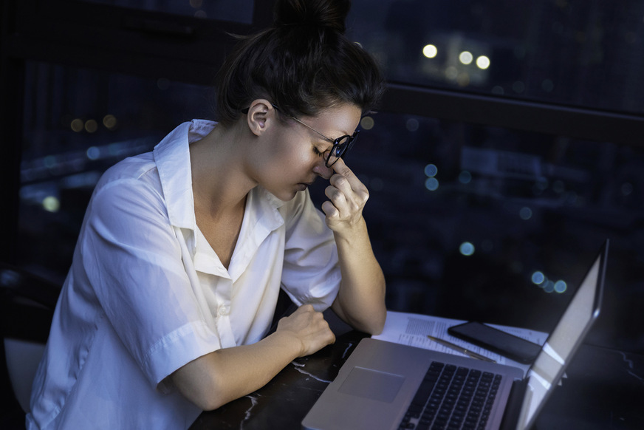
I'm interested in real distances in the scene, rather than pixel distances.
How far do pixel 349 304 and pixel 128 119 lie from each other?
1.29 m

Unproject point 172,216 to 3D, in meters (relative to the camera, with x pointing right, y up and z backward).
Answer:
(-0.29, 0.00, -1.16)

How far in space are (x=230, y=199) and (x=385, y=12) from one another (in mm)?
932

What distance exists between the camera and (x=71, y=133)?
7.51 ft

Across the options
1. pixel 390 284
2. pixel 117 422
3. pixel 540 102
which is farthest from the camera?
pixel 390 284

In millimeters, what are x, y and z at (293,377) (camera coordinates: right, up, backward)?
(-54, -309, -1134)

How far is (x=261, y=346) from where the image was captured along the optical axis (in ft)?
3.73

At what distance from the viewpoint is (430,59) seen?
194 cm

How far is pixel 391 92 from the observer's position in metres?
1.85

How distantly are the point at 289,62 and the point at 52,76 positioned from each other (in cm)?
141

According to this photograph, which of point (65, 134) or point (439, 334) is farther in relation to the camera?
point (65, 134)

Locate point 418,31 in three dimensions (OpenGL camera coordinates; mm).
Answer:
(312, 594, -1934)

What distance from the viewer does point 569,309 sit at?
1.11 meters

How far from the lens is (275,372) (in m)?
1.11

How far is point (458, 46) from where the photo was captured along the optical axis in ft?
6.34

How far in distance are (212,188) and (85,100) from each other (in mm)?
1177

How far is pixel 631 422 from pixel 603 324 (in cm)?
99

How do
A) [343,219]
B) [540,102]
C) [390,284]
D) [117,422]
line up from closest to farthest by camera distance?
[117,422] < [343,219] < [540,102] < [390,284]

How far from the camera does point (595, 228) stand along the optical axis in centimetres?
203

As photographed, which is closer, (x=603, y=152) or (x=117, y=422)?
(x=117, y=422)

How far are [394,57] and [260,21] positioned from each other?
0.45 metres

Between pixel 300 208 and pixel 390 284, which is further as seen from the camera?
pixel 390 284

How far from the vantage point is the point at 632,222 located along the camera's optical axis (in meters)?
2.01
